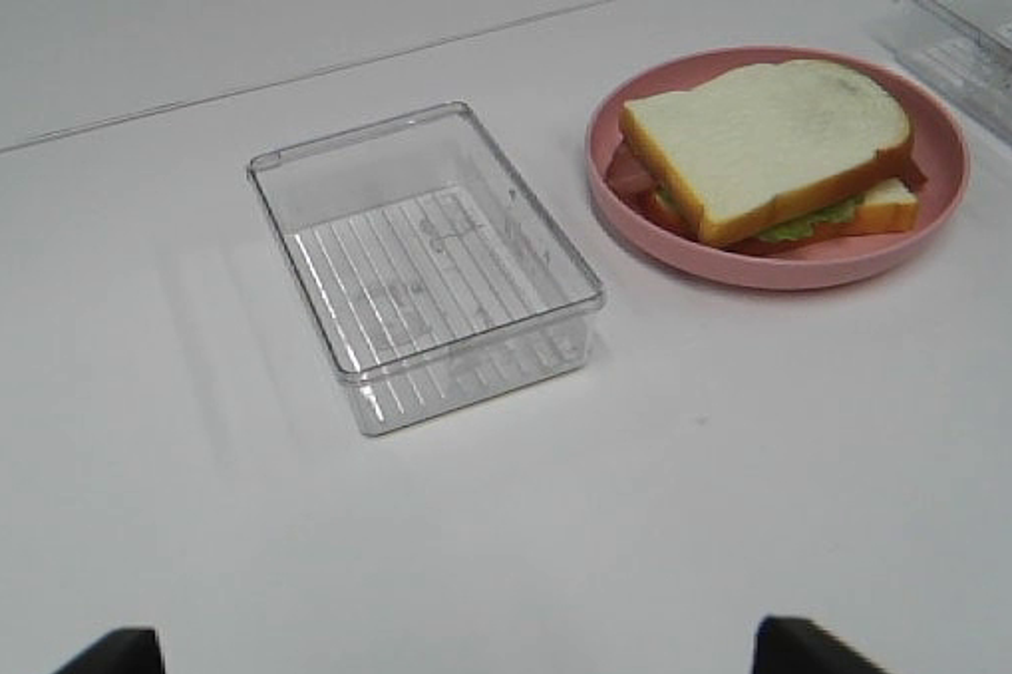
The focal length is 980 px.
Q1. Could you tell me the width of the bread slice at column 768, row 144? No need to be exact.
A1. 14 cm

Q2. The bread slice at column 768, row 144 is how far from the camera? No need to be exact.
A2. 53 cm

